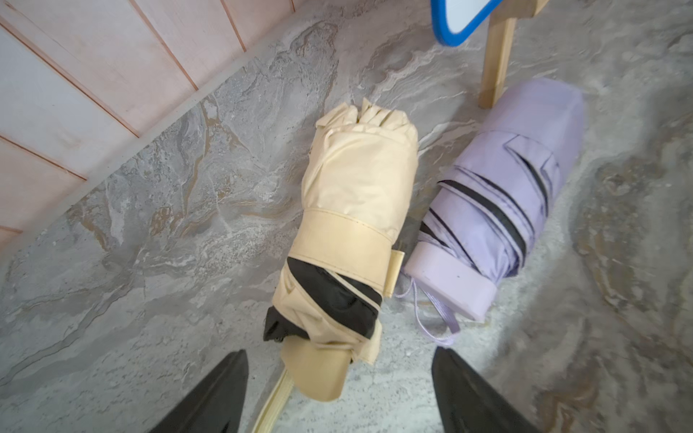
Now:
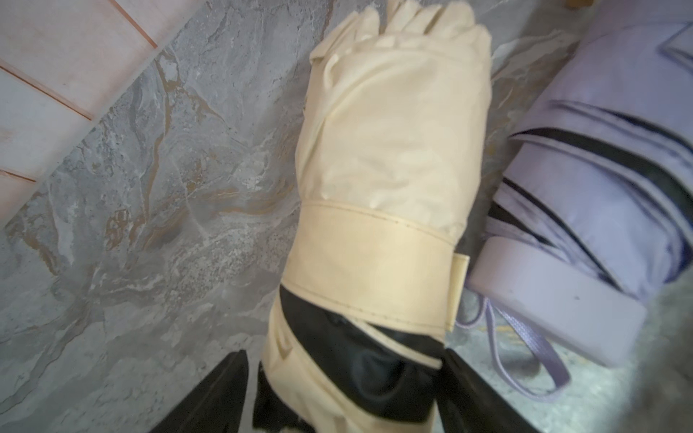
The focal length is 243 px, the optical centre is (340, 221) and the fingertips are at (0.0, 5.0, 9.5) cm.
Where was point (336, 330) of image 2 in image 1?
[320, 276]
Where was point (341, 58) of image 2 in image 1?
[334, 132]
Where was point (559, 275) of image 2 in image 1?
[450, 263]
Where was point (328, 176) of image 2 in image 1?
[322, 195]
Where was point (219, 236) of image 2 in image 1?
[240, 231]
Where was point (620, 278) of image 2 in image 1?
[480, 266]
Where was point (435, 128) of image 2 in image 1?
[381, 175]
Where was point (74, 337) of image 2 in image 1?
[119, 298]
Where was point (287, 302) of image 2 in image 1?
[292, 264]
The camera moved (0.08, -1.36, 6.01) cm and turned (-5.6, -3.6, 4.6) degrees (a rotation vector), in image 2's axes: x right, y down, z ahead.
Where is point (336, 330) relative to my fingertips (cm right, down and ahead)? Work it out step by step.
Match in image 1: (320, 276)
Lens distortion: small
Without the rotation = (320, 276) rotated by (5.6, 3.6, -4.6) degrees = (339, 252)
Parallax in y = 252 - 330 = -78 px
Pixels from centre = 252 - 221 = 31 px
Depth = (focal length × move down - pixels from centre × move ahead) / parallax = (243 × (-1.36) - 31 × 6.01) / (-78) = (-330.48 - 186.31) / (-78) = -516.79 / (-78) = 6.6 cm
Right of the camera ≈ -0.1 cm
Down from the camera ≈ 2.8 cm
From the fingertips = (right, down, depth) - fingertips = (-0.1, 2.8, 6.6) - (0.0, 5.0, 9.5) = (-0.1, -2.2, -2.9) cm
Between the fingers? no
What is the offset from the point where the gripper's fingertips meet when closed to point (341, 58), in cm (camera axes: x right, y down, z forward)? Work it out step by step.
Match in image 1: (334, 132)
Lens distortion: small
Without the rotation = (334, 132) rotated by (5.6, 3.6, -4.6) degrees = (341, 104)
Parallax in y = 104 - 58 = 46 px
Pixels from centre = 104 - 221 = -117 px
Depth = (focal length × move down - pixels from centre × move ahead) / parallax = (243 × (-1.36) - (-117) × 6.01) / 46 = (-330.48 - (-703.17)) / 46 = 372.69 / 46 = 8.1 cm
Right of the camera ≈ 0.0 cm
Down from the camera ≈ -5.1 cm
From the fingertips = (right, down, depth) - fingertips = (0.0, -5.1, 8.1) - (0.0, 5.0, 9.5) = (0.0, -10.1, -1.4) cm
Between the fingers? no
